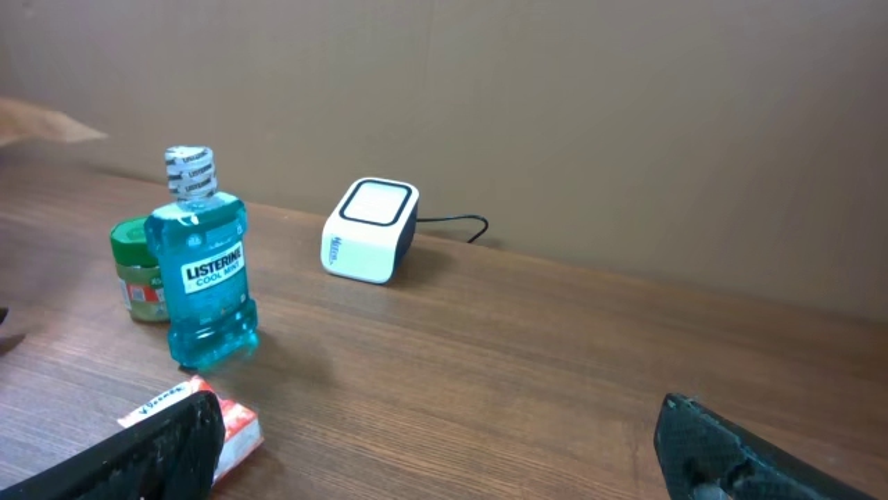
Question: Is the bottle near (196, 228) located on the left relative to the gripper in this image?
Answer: yes

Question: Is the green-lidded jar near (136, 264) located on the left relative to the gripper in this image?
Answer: yes

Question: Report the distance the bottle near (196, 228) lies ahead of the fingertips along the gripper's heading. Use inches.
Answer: about 9.0in

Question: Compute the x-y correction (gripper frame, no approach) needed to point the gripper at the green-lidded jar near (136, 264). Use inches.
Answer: left 10.4in, down 4.0in

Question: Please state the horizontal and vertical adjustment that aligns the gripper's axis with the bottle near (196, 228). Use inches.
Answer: left 7.0in, down 2.0in

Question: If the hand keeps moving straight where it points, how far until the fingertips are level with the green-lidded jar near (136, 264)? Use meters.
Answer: about 0.270m

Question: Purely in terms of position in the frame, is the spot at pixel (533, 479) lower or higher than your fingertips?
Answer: lower

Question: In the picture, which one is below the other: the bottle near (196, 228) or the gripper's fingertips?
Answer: the gripper's fingertips

